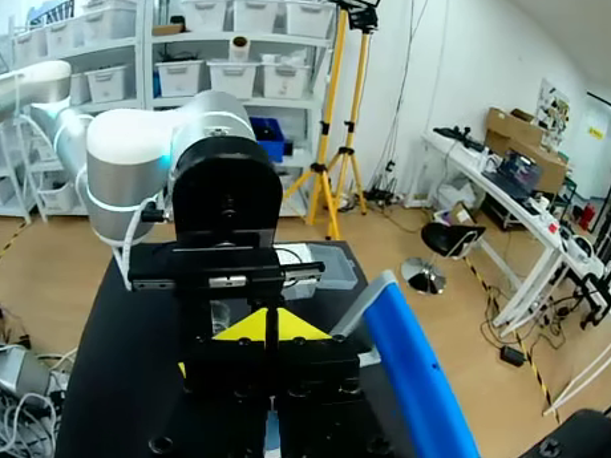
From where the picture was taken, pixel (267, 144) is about 170cm away.
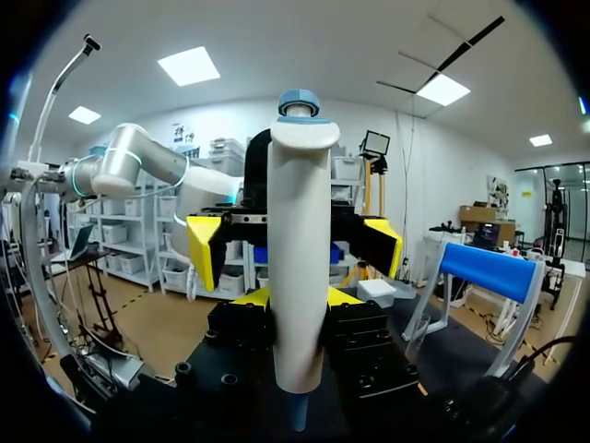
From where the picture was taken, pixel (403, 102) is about 217cm away.
